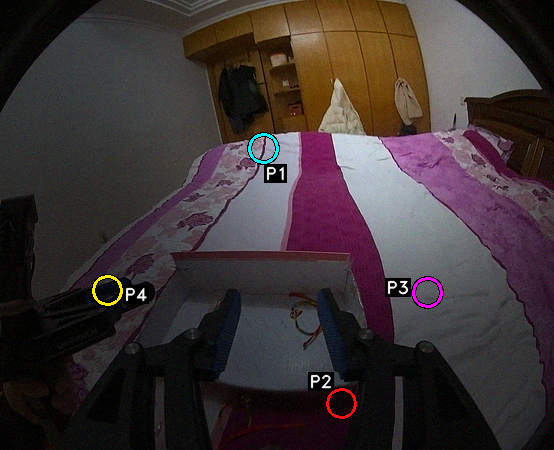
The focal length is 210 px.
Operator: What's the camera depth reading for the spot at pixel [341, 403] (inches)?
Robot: 6.7 inches
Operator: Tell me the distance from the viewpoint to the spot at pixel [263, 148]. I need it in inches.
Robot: 43.2 inches
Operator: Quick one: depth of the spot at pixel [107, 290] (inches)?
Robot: 6.1 inches
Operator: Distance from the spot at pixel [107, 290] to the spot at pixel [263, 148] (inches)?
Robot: 43.2 inches
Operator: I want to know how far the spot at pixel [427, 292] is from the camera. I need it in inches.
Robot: 10.1 inches
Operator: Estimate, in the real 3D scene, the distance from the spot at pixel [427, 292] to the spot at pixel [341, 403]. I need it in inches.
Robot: 8.1 inches
